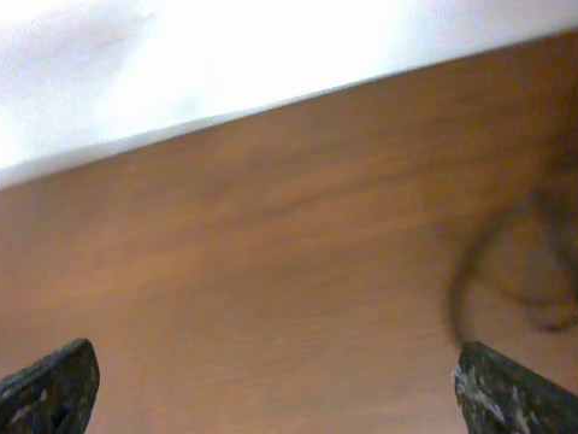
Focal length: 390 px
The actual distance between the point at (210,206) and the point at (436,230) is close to two hundred six millimetres.
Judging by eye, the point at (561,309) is three hundred seventeen millimetres from the camera.
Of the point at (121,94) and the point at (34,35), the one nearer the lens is the point at (34,35).
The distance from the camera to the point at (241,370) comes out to three hundred thirty-two millimetres.
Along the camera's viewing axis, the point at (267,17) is two hundred seventy-six millimetres out.
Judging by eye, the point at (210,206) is three hundred seventy millimetres from the camera.
